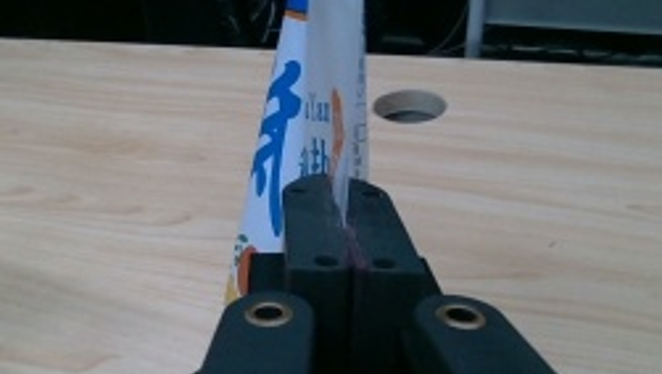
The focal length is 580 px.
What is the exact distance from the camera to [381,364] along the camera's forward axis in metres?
0.080

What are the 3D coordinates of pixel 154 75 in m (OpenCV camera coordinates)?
(-0.151, -0.095, 0.479)

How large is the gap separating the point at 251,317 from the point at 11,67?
21.96 inches

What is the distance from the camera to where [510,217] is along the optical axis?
295 mm

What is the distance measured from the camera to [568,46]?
1532 millimetres

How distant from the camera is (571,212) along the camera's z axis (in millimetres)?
297

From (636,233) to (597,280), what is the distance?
0.041m

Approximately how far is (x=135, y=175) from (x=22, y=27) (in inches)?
52.00

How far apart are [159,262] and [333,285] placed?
22.3 centimetres

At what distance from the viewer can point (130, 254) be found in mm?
290

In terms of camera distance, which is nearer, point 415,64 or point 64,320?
point 64,320

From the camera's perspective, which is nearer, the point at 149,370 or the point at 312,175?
the point at 312,175

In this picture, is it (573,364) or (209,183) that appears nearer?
(573,364)

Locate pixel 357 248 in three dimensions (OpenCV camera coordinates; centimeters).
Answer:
(0.4, 0.9, 8.6)

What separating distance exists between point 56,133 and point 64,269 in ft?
0.540

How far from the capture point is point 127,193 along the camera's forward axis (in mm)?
336

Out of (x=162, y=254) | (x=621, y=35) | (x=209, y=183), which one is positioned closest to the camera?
(x=162, y=254)

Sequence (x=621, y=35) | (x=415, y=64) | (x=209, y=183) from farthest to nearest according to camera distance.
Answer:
(x=621, y=35), (x=415, y=64), (x=209, y=183)

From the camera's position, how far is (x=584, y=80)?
41.3 cm

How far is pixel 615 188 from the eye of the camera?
0.310m

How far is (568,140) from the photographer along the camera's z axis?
35.2 cm

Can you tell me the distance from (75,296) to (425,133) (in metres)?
0.227

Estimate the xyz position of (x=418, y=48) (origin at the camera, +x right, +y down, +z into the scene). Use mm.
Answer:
(259, -418, 1779)
